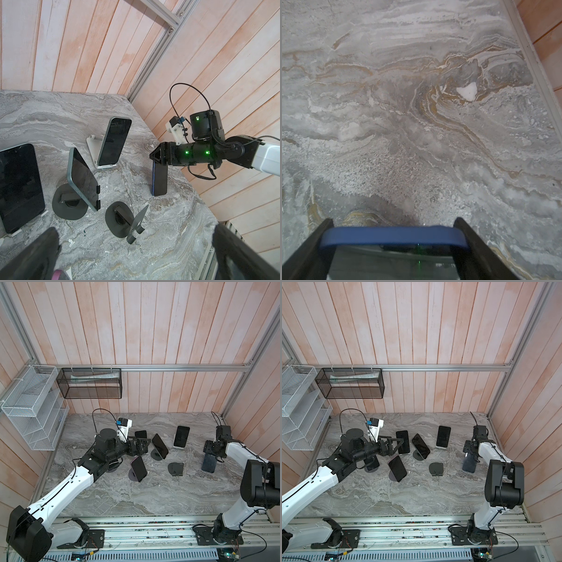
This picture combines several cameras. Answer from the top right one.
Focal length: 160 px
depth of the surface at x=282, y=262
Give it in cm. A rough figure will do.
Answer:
The estimated depth of the surface at x=282, y=262 from the camera is 13 cm.
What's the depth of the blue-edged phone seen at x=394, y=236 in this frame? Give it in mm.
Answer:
Relative to the camera, the blue-edged phone seen at x=394, y=236 sits at a depth of 70 mm.
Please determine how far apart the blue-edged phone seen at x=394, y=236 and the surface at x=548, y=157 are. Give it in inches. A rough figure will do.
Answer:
Going straight from the blue-edged phone seen at x=394, y=236 to the surface at x=548, y=157 covers 7 in.
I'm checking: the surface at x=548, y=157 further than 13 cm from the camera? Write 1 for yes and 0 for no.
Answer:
1
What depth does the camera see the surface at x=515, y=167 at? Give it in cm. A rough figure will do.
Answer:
From the lens, the surface at x=515, y=167 is about 18 cm away.
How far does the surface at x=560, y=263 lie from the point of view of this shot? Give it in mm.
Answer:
Looking through the camera, the surface at x=560, y=263 is about 185 mm away.
